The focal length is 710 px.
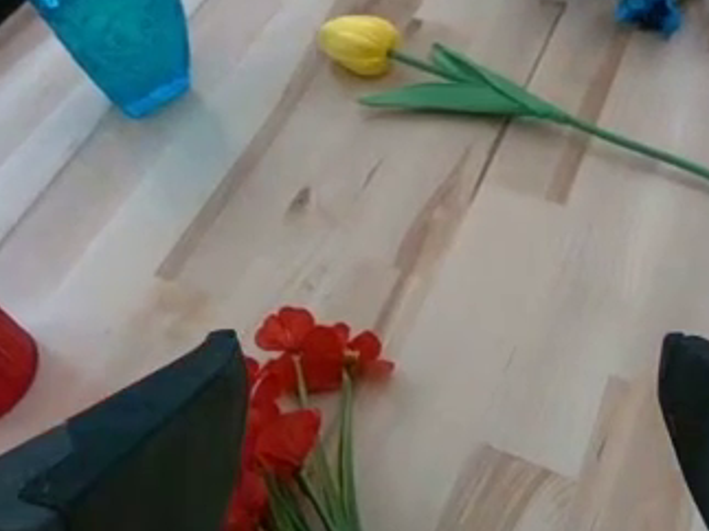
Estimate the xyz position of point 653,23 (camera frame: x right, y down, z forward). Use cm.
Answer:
(17.6, -14.3, 40.4)

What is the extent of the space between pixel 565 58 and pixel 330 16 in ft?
0.500

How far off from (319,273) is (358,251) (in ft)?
0.073

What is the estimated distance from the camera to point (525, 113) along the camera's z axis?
37.4 cm

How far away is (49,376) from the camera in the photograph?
336mm

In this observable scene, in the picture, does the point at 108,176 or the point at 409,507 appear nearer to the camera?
the point at 409,507

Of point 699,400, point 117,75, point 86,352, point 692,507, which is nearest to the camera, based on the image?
point 699,400

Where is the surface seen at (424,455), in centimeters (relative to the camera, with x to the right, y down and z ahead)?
(2.9, 7.7, 29.0)

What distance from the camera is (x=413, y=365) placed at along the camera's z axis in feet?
1.023

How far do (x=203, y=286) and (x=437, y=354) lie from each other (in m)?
0.120

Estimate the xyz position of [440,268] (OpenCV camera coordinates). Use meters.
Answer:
(0.041, 0.001, 0.337)

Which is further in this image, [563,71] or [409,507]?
[563,71]

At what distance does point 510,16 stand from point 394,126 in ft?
0.373

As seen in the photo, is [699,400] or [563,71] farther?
[563,71]

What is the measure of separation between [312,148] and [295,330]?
0.434 ft

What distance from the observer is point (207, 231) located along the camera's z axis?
1.215ft

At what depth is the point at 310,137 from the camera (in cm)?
39.7

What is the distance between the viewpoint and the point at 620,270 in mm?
322

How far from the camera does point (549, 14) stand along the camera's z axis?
1.402ft

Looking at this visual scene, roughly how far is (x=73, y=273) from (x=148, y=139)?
0.304ft

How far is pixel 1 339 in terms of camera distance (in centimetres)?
31.5

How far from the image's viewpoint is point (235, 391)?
0.100 metres

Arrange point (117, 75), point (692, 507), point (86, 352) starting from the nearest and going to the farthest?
point (692, 507) → point (86, 352) → point (117, 75)
